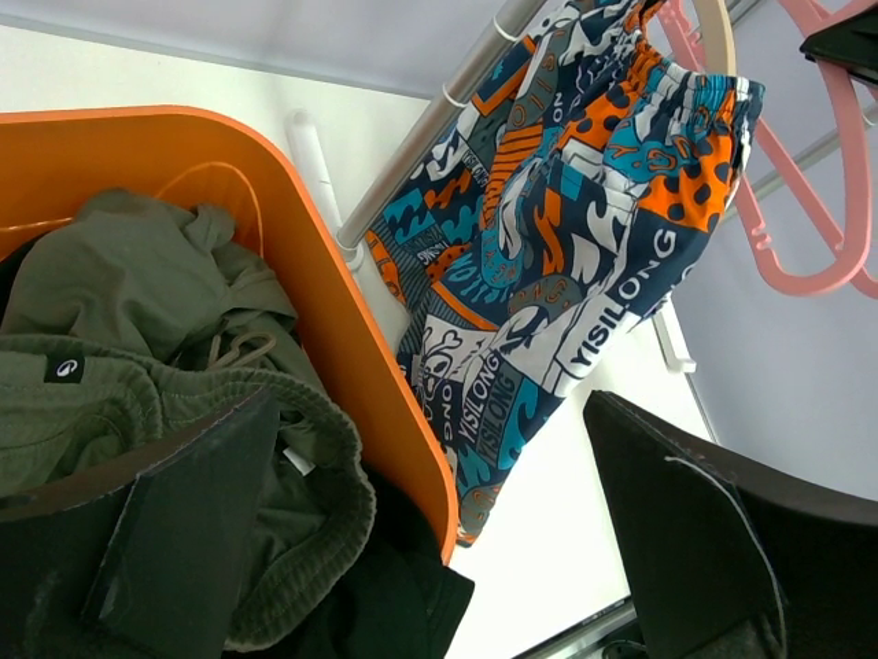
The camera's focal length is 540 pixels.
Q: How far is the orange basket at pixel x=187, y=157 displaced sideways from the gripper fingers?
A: Left 198 mm.
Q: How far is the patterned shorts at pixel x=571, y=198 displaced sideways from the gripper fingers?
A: Right 81 mm.
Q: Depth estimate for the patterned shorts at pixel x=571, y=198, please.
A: 331 mm.
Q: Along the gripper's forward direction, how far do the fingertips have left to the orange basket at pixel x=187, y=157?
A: 290 mm.
